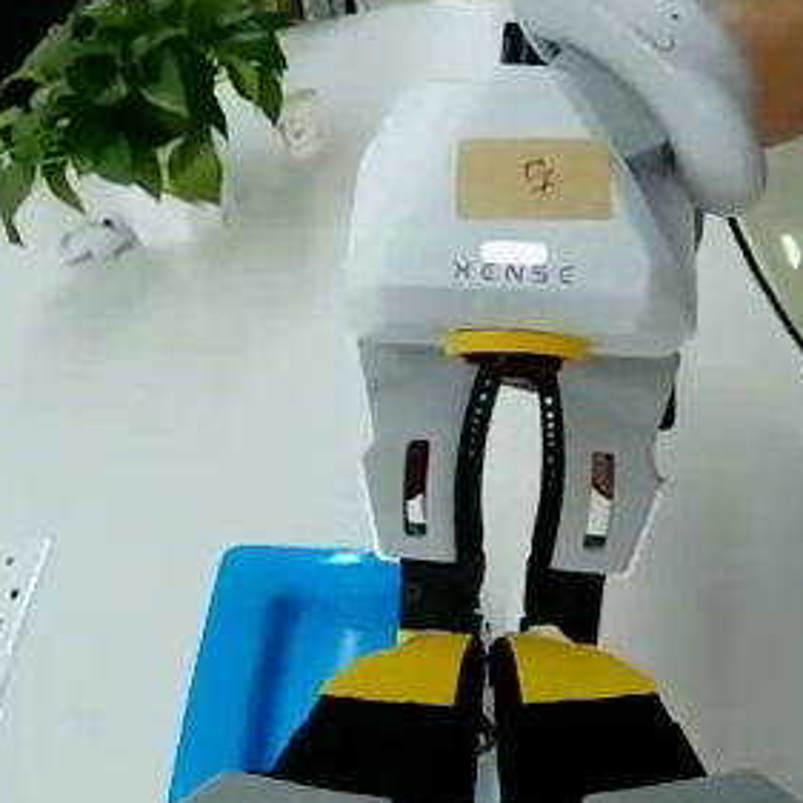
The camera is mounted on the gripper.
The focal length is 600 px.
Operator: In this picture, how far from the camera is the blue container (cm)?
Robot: Approximately 31.5 cm.
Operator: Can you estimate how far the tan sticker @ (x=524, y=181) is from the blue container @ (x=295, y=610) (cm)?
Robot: Approximately 30.1 cm.
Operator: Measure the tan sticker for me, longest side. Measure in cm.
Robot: Approximately 2.5 cm.
